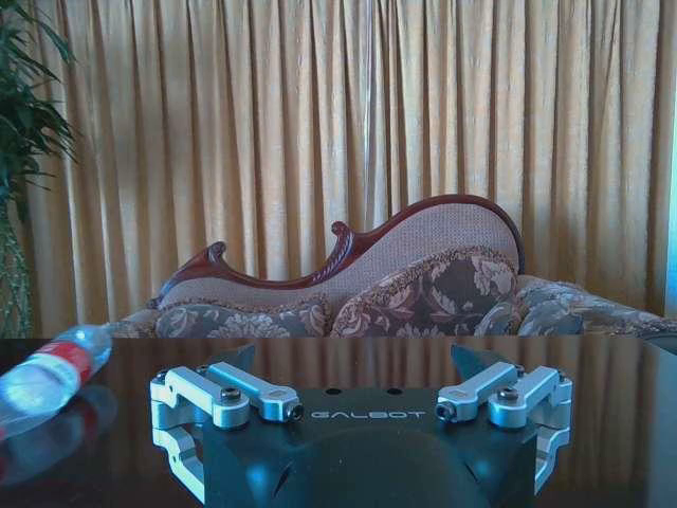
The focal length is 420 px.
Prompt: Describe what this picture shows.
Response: A robot gripper is held over a dark, shiny table with a plastic bottle on the left, and an ornate sofa and long curtains are in the background.

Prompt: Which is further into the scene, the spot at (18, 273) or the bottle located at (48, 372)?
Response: The spot at (18, 273).

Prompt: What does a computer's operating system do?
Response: It manages the computer's hardware and lets other programs run on it.

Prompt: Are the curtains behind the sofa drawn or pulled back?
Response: The curtains are drawn across.

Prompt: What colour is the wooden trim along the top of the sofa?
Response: Dark reddish brown

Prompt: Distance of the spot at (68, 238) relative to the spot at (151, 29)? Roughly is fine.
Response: They're about 4 ft apart.

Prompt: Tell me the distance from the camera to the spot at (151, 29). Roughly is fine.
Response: Maybe 8 ft.

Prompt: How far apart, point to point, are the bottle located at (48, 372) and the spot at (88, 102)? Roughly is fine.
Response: Estimated: 8 ft.

